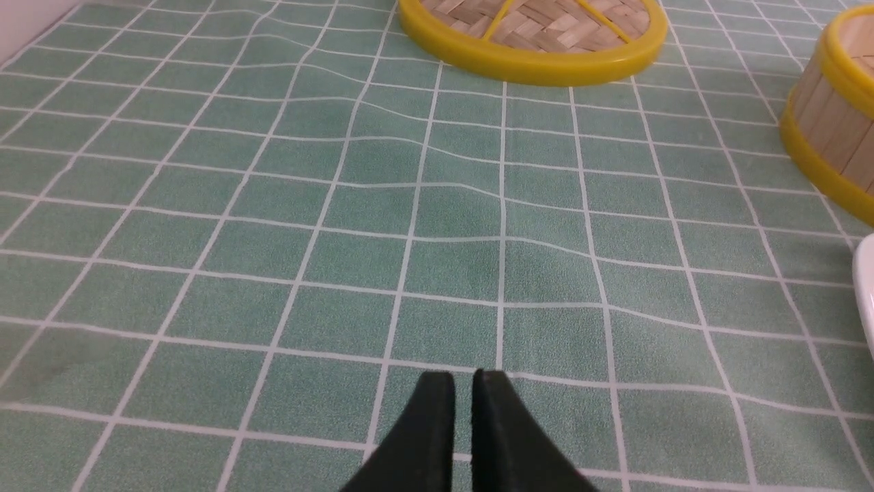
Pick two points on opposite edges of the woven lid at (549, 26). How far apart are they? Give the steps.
Actual span: about 15.9 cm
Opposite edges: (449, 26), (648, 26)
Span in the image = 648 - 449 = 199 px
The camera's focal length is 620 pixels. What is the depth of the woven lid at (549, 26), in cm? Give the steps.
Depth = focal length * actual span / span in the image = 620 * 15.9 / 199 = 49.5 cm
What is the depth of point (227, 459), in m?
0.228
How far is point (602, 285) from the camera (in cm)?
30.6
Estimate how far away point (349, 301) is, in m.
0.287
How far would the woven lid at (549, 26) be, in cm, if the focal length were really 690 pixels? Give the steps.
Depth = focal length * actual span / span in the image = 690 * 15.9 / 199 = 55.1 cm
